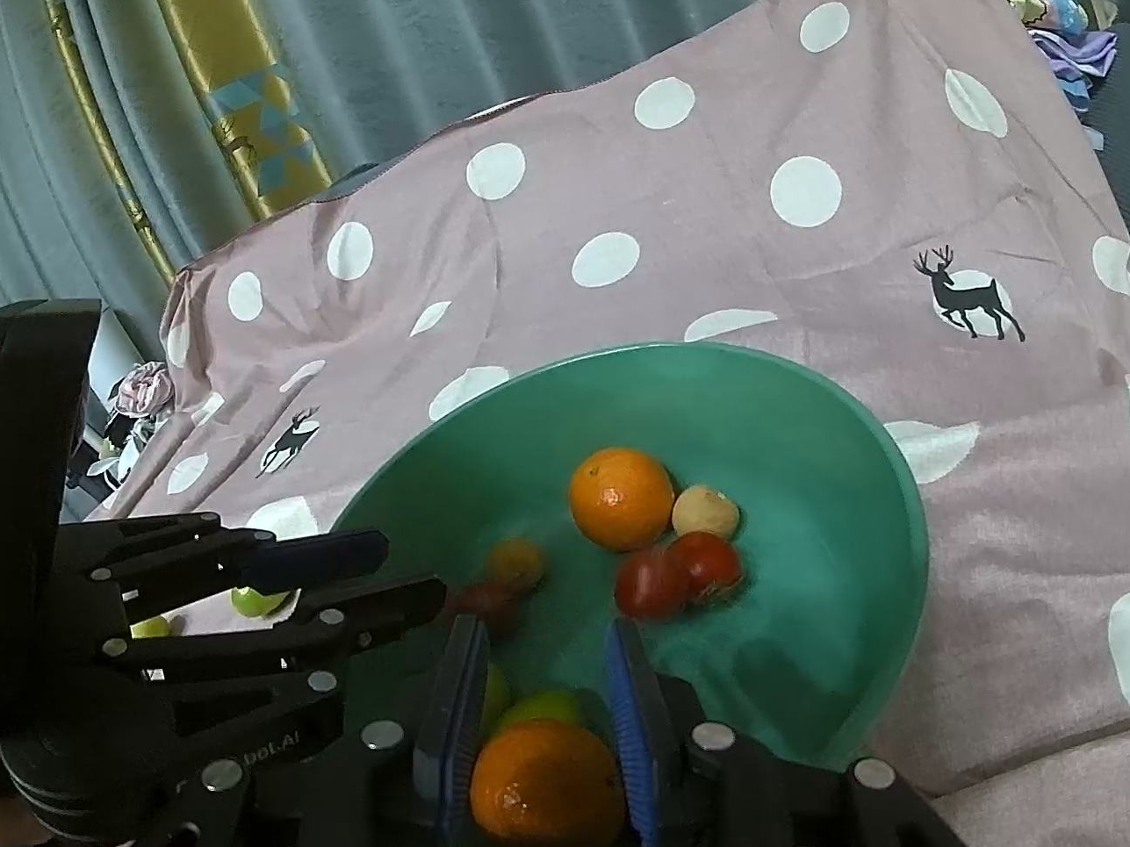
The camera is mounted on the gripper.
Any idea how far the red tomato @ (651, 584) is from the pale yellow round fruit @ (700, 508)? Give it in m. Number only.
0.042

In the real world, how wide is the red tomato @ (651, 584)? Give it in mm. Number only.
28

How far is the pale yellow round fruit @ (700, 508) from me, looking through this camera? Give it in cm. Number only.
21.8

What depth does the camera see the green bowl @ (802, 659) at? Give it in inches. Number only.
6.8

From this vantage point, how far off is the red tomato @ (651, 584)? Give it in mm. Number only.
198

